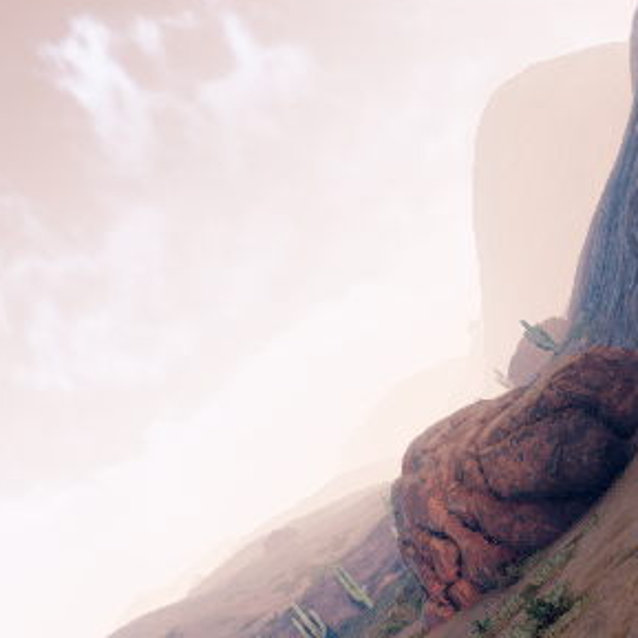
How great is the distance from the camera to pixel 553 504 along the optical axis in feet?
68.1

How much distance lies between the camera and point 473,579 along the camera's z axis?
22.3 metres

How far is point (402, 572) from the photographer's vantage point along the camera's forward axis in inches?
2393

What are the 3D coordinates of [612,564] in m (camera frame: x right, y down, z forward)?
(5.55, 4.59, 13.73)

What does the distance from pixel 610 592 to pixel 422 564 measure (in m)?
12.4

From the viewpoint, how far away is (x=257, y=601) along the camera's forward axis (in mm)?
74604

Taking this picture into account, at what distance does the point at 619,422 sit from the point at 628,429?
0.29m

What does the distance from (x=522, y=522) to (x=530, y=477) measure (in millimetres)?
1373

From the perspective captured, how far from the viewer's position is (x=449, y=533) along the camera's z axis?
2278cm

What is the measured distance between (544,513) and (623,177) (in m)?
43.4

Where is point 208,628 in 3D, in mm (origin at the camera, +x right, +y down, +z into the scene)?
(-11156, 30914, 72679)

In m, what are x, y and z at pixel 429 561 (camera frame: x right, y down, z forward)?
(3.64, 7.95, 23.86)

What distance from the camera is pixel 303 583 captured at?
7185 cm

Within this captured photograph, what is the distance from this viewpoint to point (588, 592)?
13385 mm

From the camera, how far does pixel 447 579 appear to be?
75.5 feet

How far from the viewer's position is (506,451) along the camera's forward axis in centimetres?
2123
